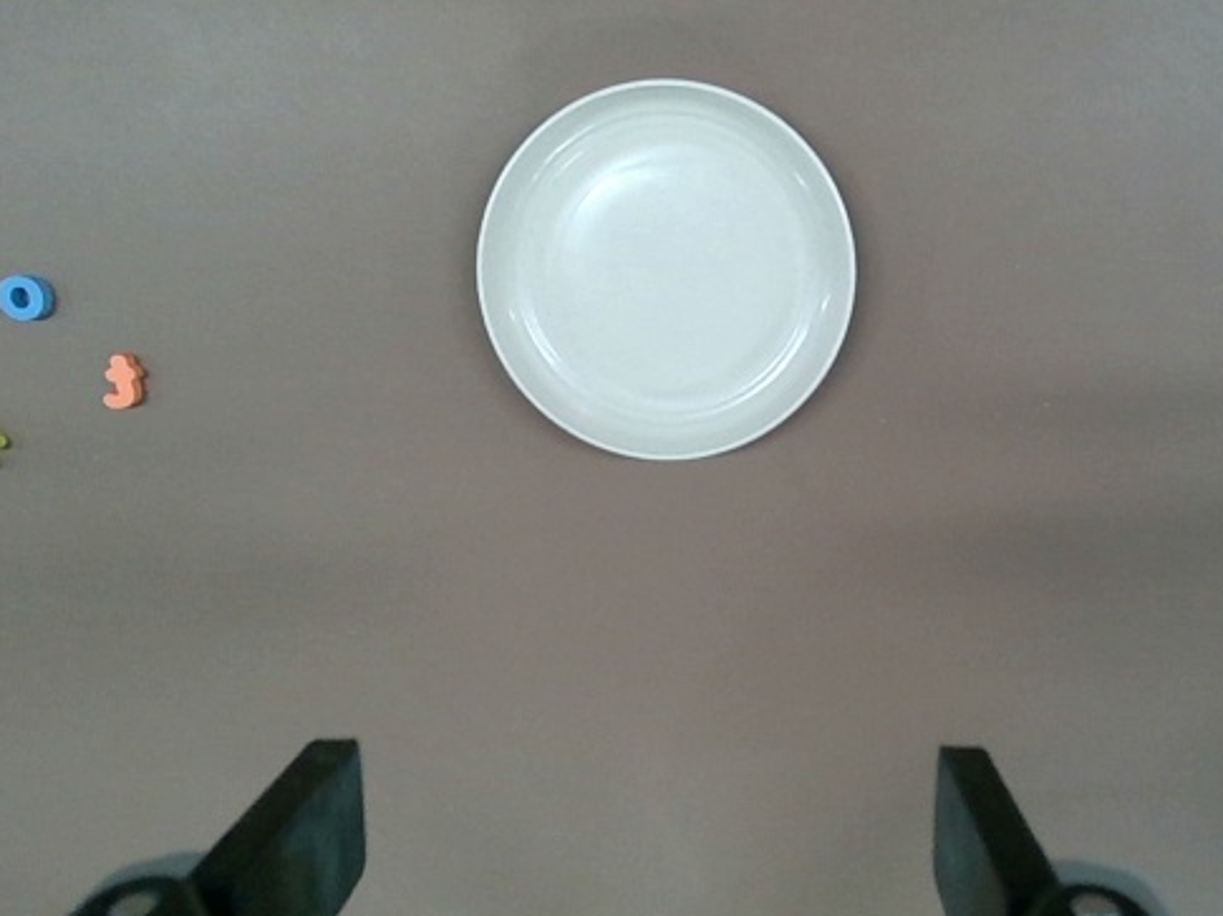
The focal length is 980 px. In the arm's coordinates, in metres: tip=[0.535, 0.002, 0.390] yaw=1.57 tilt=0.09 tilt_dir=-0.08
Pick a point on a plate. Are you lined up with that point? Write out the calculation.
Plate: at (669, 256)
Where the gripper would land: (700, 379)
Gap right in the picture ≈ -0.015 m
Gap up in the picture ≈ 0.067 m
Picture right, in the arm's axes = (cos(yaw), sin(yaw)) = (cos(1.57), sin(1.57)) = (0.001, 1.000)
Picture up, in the arm's axes = (-sin(yaw), cos(yaw)) = (-1.000, 0.001)
Move = gap right · picture right + gap up · picture up = -0.015 · (0.001, 1.000) + 0.067 · (-1.000, 0.001) = (-0.067, -0.015) m
Goal = tip + move = (0.535, 0.002) + (-0.067, -0.015) = (0.468, -0.013) m
Distance to move = √((-0.067)² + (-0.015)²) = 0.069 m
Lined up (within 0.02 m)? 0.069 ≥ 0.02, so no
